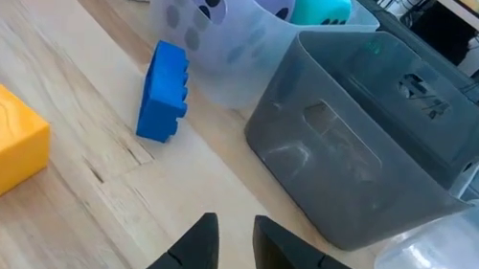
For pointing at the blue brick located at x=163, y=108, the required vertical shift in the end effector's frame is up.
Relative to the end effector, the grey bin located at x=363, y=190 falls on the right.
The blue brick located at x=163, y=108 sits 10.0cm from the gripper's fingertips.
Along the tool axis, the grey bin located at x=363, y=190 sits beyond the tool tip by 6.9cm.
